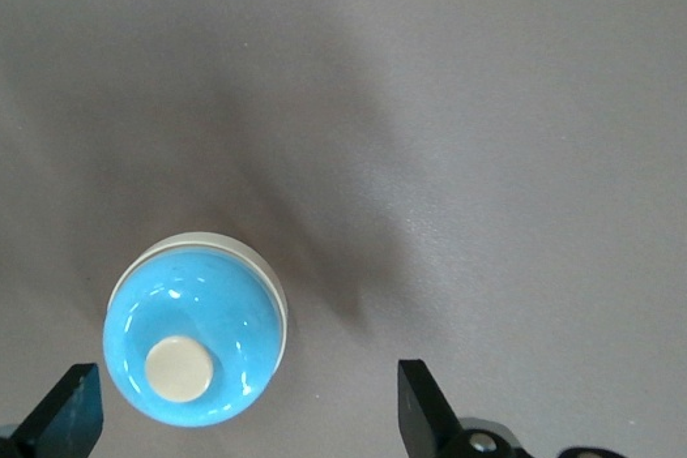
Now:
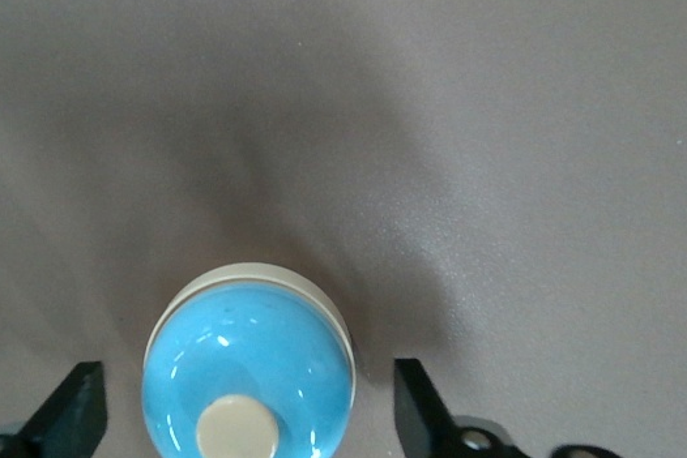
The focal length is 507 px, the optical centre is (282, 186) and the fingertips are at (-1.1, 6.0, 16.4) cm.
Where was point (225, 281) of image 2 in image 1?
[180, 246]
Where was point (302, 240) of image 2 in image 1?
[269, 209]
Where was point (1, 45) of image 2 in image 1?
[10, 34]
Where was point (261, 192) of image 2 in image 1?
[235, 166]
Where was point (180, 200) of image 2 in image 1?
[162, 171]
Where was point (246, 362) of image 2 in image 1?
[191, 312]
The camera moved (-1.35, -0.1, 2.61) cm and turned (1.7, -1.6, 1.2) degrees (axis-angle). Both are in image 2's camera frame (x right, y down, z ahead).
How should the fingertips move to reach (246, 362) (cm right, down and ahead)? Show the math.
Same point in image 1: (191, 312)
Lens distortion: small
Without the rotation = (191, 312) rotated by (-1.7, 1.6, -1.2) degrees = (208, 329)
Disparity in x = 208 − 246 = -38 px
Pixels from centre = 208 − 282 = -74 px
Depth = (focal length × move right − pixels from centre × move ahead) / disparity = (507 × (-1.35) − (-74) × 2.61) / (-38) = (-684.45 − (-193.14)) / (-38) = -491.31 / (-38) = 12.9 cm
Right of the camera = (x − centre x) × depth / focal length = (246 − 282) × 12.9 / 507 = -0.9 cm
Down from the camera = (y − centre y) × depth / focal length = (362 − 186) × 12.9 / 507 = 4.5 cm
From the fingertips = (right, down, depth) − fingertips = (-0.9, 4.5, 12.9) − (-1.1, 6.0, 16.4) = (0.2, -1.5, -3.5) cm
Would closing now pinch that exact spot? no
